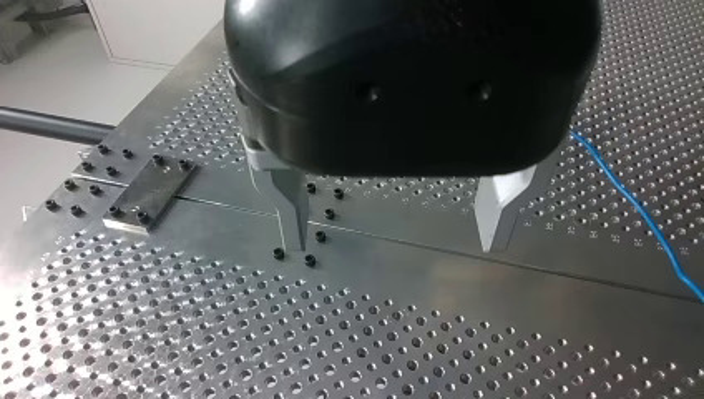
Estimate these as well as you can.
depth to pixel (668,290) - 0.434m
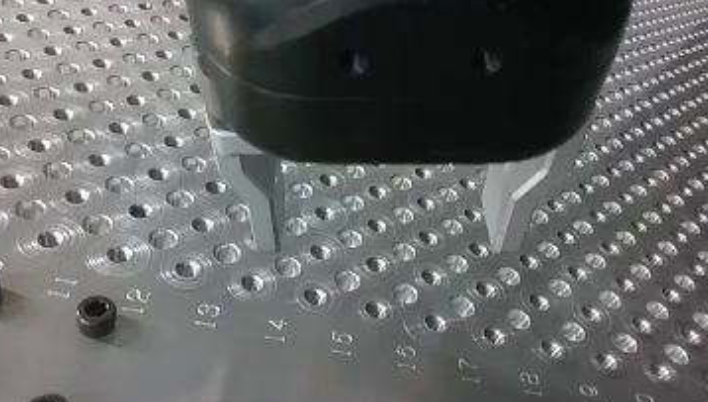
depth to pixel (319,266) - 0.198m
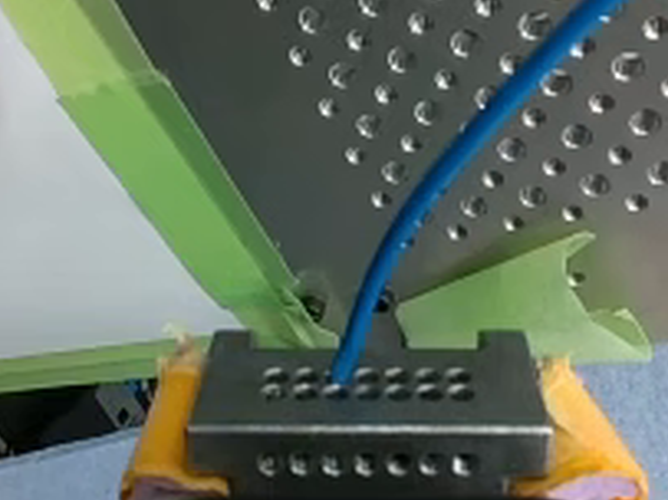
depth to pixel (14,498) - 0.466m
